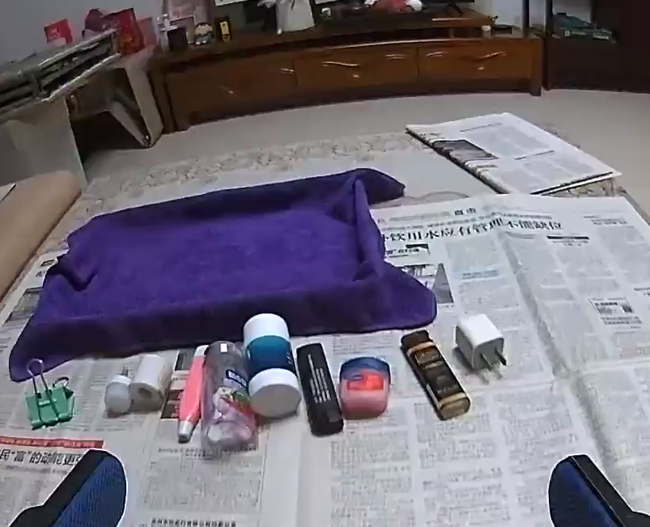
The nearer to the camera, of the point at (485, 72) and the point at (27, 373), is the point at (27, 373).
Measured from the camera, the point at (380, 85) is 219.3 cm away.
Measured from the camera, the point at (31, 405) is 35.8 cm away.
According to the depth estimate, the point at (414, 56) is 211.8 cm from the camera.
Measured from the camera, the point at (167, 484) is 30.1 cm away.
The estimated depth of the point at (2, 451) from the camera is 33.6 cm.
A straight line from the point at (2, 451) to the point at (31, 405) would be 5.0 cm long.
